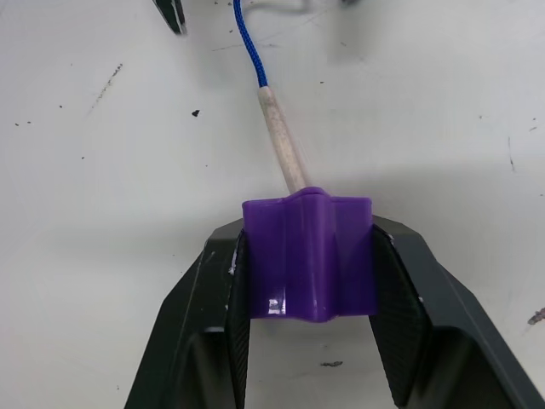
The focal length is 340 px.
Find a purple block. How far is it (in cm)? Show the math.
Location: (309, 236)
Edge pixels: (306, 188), (313, 320)
Apparent span = √((313 − 306)² + (320 − 188)²) = 132 px
Actual span ≈ 3.0 cm
Distance from the camera = focal length × actual span ÷ apparent span = 340 × 3.0 ÷ 132 = 7.7 cm
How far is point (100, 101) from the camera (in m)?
0.114
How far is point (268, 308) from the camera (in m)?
0.081
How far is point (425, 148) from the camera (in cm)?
10.3
